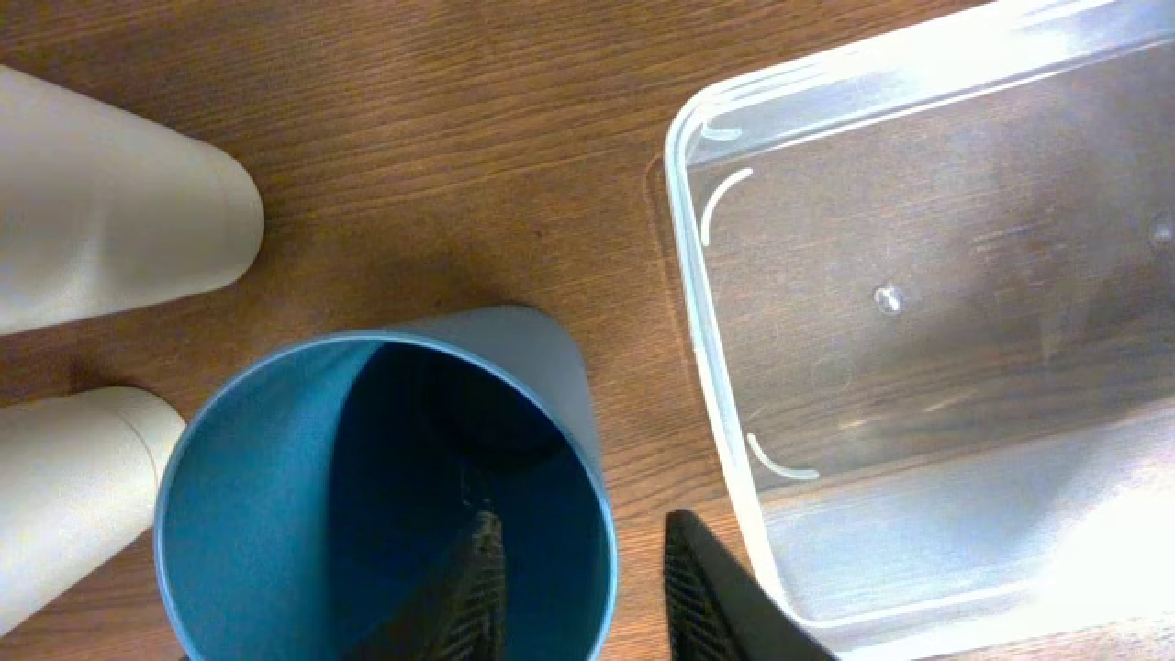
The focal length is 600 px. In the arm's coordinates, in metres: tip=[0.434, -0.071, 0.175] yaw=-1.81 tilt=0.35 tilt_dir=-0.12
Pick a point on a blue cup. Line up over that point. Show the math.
Blue cup: at (283, 548)
Spot straight below the gripper: (603, 363)
Gap right in the image ≈ -0.072 m
Gap up in the image ≈ -0.022 m
Image right, in the arm's axes = (cos(yaw), sin(yaw)) = (cos(-1.81), sin(-1.81)) = (-0.237, -0.972)
Image up, in the arm's axes = (-sin(yaw), cos(yaw)) = (0.972, -0.237)
Move = gap right · image right + gap up · image up = -0.072 · (-0.237, -0.972) + (-0.022) · (0.972, -0.237) = (-0.004, 0.075) m
Goal = tip + move = (0.434, -0.071) + (-0.004, 0.075) = (0.430, 0.004) m
Distance to move = √((-0.004)² + 0.075²) = 0.075 m
Lined up before moving (within 0.02 m)? 0.075 ≥ 0.02, so no
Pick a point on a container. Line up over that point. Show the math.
Container: at (924, 173)
Spot straight below the gripper: (603, 363)
Gap right in the image ≈ 0.141 m
Gap up in the image ≈ 0.088 m
Image right, in the arm's axes = (cos(yaw), sin(yaw)) = (cos(-1.81), sin(-1.81)) = (-0.237, -0.972)
Image up, in the arm's axes = (-sin(yaw), cos(yaw)) = (0.972, -0.237)
Move = gap right · image right + gap up · image up = 0.141 · (-0.237, -0.972) + 0.088 · (0.972, -0.237) = (0.052, -0.158) m
Goal = tip + move = (0.434, -0.071) + (0.052, -0.158) = (0.486, -0.229) m
Distance to move = √(0.052² + (-0.158)²) = 0.166 m
Lined up before moving (within 0.02 m)? 0.166 ≥ 0.02, so no
